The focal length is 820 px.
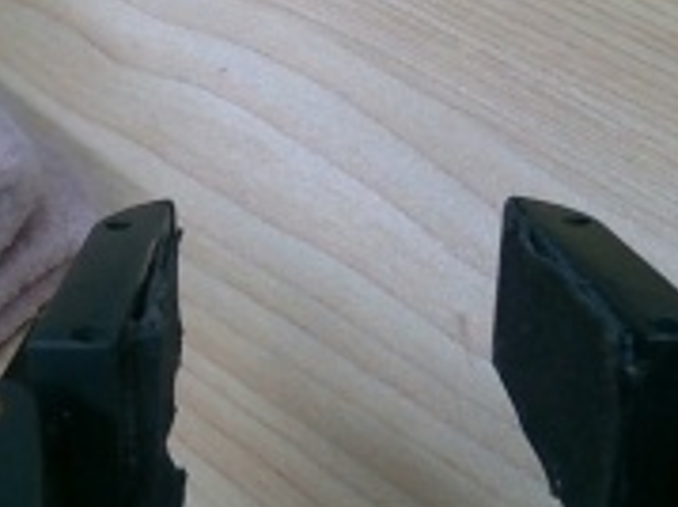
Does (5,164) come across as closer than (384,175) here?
Yes

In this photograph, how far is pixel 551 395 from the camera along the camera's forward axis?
0.09m

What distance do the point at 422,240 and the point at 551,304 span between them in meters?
0.07

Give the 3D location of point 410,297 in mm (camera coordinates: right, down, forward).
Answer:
(13, 8, 157)

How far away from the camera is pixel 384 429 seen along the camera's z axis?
0.15 m

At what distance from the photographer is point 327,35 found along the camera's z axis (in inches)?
7.13

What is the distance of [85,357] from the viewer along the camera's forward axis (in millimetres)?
70

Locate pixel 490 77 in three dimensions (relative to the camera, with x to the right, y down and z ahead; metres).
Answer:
(0.032, -0.038, 0.176)

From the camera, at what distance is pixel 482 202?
0.17 m

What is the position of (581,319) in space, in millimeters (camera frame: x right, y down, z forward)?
(23, 6, 81)

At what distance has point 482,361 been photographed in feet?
0.50

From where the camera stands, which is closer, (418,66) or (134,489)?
(134,489)

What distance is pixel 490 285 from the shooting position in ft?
0.52

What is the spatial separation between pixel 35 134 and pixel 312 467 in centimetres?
9.2

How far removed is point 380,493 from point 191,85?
0.09 metres

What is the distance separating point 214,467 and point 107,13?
10.6 cm

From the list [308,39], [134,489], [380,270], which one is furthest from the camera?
[308,39]

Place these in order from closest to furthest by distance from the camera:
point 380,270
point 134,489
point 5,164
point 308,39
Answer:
point 134,489 < point 5,164 < point 380,270 < point 308,39

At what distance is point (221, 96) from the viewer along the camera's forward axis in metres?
0.18

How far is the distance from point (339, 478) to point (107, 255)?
73mm

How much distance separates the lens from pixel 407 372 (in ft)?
0.50

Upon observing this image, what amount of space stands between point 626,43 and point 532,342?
0.354ft

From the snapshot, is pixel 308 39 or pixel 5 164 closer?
pixel 5 164
